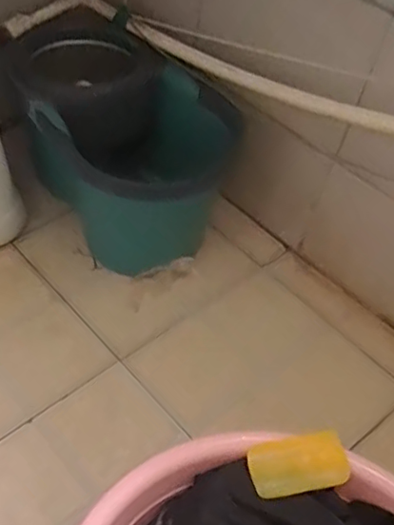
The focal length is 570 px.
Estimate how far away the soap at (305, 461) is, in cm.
56.6
